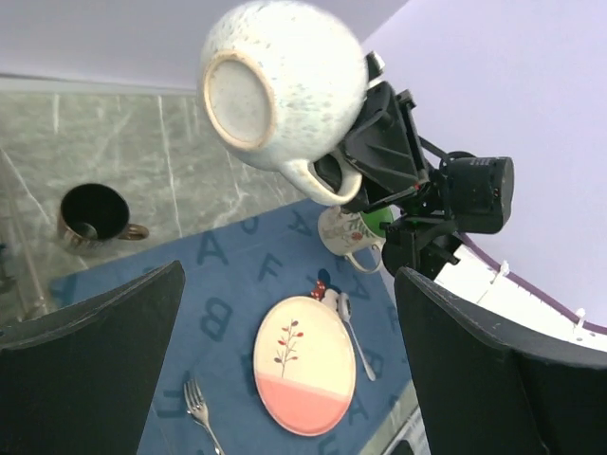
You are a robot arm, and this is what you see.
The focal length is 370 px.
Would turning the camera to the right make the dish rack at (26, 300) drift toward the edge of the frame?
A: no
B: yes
B
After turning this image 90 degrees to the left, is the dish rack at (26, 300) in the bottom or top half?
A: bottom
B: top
A
